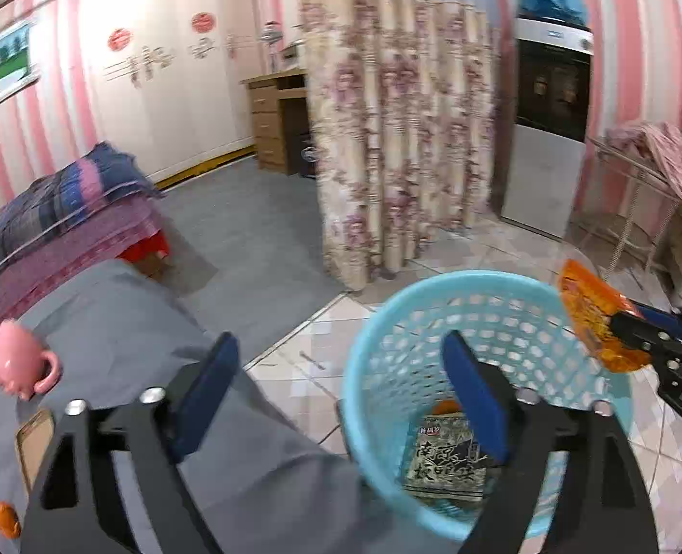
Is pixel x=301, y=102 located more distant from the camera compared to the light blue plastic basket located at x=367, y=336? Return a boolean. true
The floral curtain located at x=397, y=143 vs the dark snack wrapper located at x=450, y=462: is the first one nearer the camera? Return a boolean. false
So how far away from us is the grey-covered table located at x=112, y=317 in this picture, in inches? 10.8 inches
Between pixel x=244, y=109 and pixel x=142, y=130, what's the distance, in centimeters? 97.8 centimeters
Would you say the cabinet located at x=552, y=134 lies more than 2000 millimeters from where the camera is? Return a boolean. false
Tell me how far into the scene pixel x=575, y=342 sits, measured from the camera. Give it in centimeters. 22.5 centimeters
